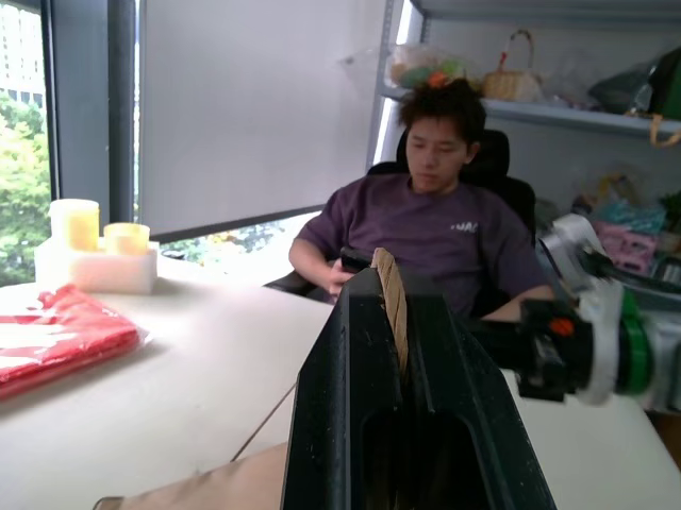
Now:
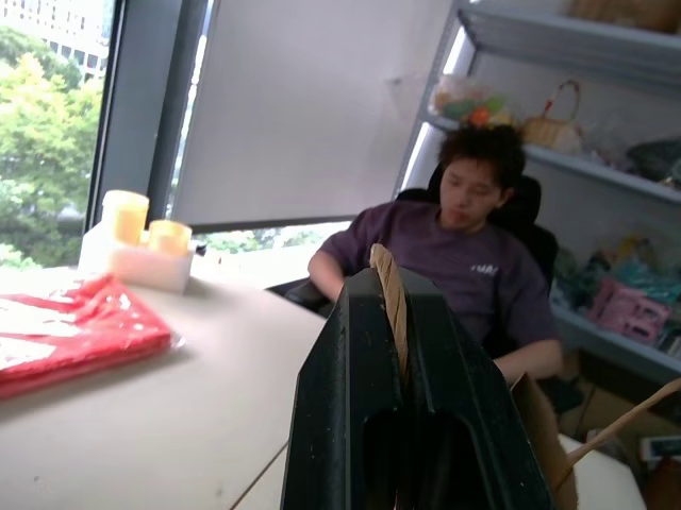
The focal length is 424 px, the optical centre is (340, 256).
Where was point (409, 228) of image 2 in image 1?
[382, 200]
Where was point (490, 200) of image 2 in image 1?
[457, 157]
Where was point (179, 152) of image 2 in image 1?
[134, 161]
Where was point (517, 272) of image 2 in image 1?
[497, 225]
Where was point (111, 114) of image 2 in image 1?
[58, 132]
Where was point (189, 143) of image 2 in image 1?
[144, 150]
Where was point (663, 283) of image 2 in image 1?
[645, 214]
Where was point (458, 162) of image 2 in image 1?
[418, 123]
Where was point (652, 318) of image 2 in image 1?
[641, 251]
